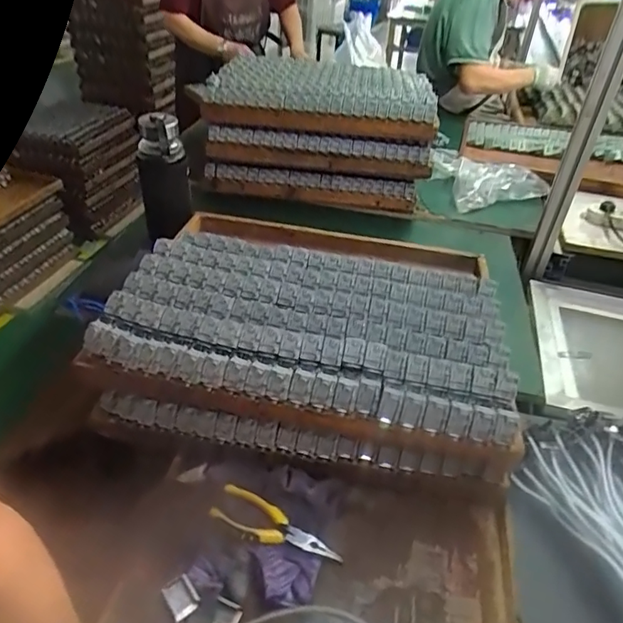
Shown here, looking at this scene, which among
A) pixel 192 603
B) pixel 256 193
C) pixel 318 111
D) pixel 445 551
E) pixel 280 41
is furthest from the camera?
pixel 280 41

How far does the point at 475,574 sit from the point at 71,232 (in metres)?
2.206

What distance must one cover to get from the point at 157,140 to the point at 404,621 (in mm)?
774

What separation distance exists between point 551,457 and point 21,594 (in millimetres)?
556

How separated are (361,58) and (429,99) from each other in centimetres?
43.0

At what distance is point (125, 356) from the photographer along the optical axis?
0.548m

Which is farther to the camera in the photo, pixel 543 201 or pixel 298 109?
pixel 543 201

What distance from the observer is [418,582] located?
0.520m

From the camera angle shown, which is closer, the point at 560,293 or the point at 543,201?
the point at 560,293

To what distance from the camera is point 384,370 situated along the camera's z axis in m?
0.554

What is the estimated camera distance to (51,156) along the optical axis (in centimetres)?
215.3

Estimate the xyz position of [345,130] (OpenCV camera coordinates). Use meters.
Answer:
(0.070, -0.376, 1.034)

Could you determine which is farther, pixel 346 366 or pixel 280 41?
pixel 280 41

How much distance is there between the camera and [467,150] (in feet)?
4.794

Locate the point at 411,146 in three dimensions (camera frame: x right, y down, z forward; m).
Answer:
(0.210, -0.346, 1.049)

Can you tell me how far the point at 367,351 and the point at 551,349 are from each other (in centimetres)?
45.5

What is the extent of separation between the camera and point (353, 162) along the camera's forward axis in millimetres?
1087

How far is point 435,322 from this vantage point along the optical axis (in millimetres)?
618

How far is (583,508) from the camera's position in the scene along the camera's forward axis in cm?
54.9

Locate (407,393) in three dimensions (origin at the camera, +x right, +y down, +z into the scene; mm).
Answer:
(101, 87, 523)

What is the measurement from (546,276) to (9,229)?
1.856 m

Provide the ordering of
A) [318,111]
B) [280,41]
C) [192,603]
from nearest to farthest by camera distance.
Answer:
[192,603] → [318,111] → [280,41]

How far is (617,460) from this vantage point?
60.8 centimetres
